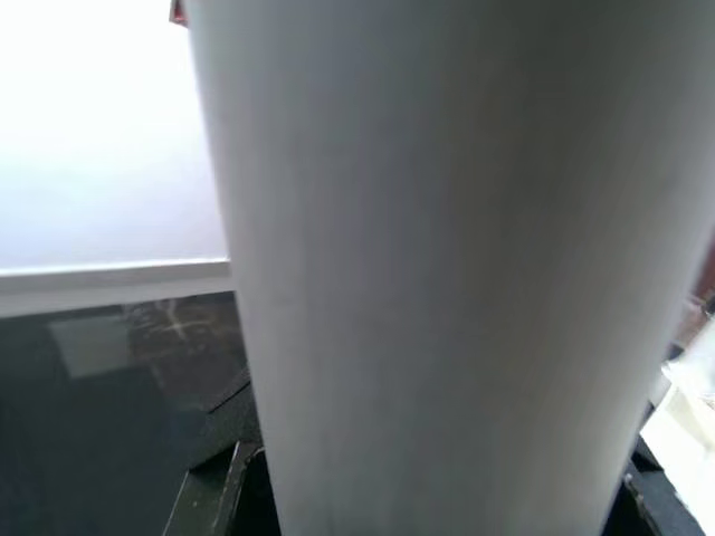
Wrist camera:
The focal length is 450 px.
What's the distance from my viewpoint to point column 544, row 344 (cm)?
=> 4.8 centimetres from the camera.
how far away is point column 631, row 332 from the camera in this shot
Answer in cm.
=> Its depth is about 5.0 centimetres.
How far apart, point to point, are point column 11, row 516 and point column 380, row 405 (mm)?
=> Roughly 228 millimetres in a straight line.
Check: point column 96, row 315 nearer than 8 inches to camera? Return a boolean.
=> false
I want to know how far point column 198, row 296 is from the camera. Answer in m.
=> It's roughly 0.374 metres from the lens.
